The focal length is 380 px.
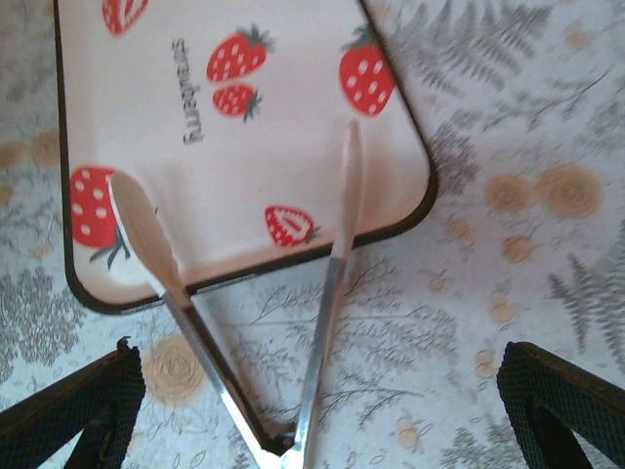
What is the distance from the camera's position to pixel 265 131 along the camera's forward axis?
0.970 ft

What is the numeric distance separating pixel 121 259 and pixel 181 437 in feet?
0.42

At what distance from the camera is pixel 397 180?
0.879 ft

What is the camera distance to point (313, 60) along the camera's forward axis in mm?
312

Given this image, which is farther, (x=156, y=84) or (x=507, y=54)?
(x=156, y=84)

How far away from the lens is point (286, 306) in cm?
25.4

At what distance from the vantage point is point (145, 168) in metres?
0.30

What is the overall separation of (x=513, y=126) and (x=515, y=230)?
0.08 metres

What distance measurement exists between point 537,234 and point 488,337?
77 millimetres

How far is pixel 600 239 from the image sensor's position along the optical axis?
24.4cm

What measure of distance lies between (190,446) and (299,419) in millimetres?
70

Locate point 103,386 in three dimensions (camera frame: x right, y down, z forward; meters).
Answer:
(-0.044, 0.031, 0.079)

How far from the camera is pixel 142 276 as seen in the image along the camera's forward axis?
26.7cm

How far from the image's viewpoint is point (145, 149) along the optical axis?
0.30 m

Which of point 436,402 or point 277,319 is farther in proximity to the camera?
point 277,319

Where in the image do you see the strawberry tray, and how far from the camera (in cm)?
[294, 128], 29.3 cm

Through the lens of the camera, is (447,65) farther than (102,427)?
Yes

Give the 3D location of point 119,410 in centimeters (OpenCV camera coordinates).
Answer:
(-4.4, 3.9, 8.6)
